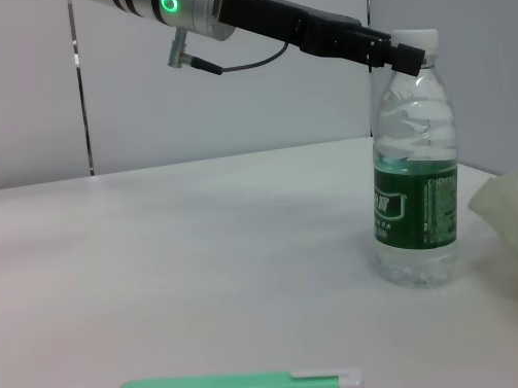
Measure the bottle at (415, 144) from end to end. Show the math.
Real span ≈ 17.8 cm
Opposite edges: (415, 30), (415, 285)
Span in the image = 285 − 30 = 255 px
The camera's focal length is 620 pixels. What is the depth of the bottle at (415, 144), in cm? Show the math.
Depth = focal length × real span ÷ span in the image = 620 × 17.8 ÷ 255 = 43.3 cm
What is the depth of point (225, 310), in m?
0.421
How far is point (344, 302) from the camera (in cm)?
42.5
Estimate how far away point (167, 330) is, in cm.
39.7
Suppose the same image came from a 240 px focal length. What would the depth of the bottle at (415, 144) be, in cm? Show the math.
Depth = focal length × real span ÷ span in the image = 240 × 17.8 ÷ 255 = 16.8 cm
